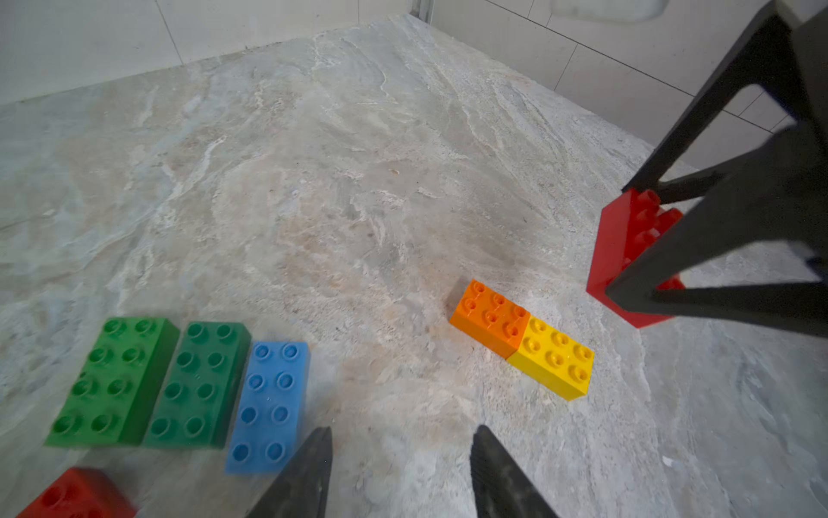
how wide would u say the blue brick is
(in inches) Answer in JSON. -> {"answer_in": 1.3}
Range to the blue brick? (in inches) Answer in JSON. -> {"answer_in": 6.0}
